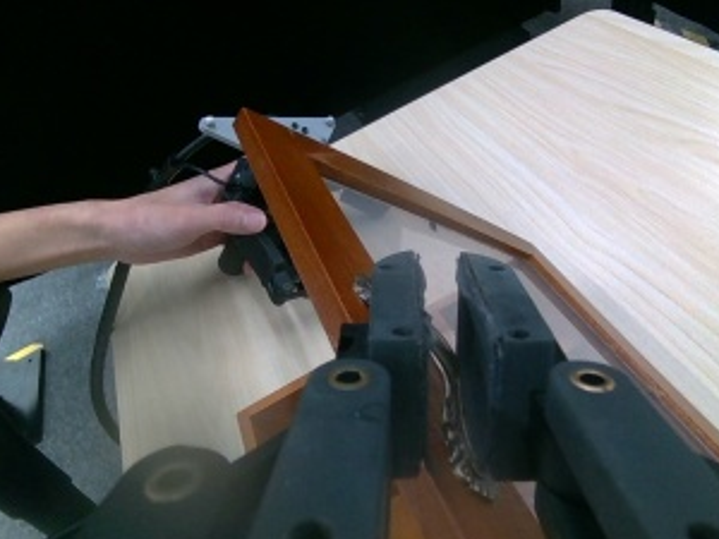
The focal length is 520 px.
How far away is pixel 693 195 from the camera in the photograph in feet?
1.202

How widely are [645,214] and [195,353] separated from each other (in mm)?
360

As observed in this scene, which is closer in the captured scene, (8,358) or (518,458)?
(518,458)

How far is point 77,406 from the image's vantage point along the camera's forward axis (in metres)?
1.355

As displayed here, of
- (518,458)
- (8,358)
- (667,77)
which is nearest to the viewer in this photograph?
(518,458)

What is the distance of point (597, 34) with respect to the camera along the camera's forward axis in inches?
20.99

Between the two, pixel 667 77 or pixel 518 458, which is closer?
pixel 518 458

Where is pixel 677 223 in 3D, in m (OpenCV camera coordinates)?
(0.227, -0.032, 0.356)

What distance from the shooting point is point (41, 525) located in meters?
0.541

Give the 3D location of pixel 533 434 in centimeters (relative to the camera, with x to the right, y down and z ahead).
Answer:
(2.7, 2.5, 7.8)

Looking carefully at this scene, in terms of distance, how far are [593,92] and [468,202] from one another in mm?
175

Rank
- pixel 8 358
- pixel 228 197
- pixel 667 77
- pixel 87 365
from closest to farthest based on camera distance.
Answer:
pixel 228 197 → pixel 667 77 → pixel 87 365 → pixel 8 358

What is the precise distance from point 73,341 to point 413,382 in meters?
1.661

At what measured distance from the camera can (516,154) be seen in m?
0.453

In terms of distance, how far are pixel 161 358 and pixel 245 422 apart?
147 mm

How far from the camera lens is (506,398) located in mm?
78

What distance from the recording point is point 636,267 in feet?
1.132

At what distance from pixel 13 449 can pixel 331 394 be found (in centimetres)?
52.6

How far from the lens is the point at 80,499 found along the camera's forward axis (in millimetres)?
552

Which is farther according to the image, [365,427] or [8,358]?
[8,358]

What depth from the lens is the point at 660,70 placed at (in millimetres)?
466

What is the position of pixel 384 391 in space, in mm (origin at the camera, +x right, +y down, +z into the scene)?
(3, 16, 68)

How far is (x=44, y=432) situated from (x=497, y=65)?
136.1 centimetres
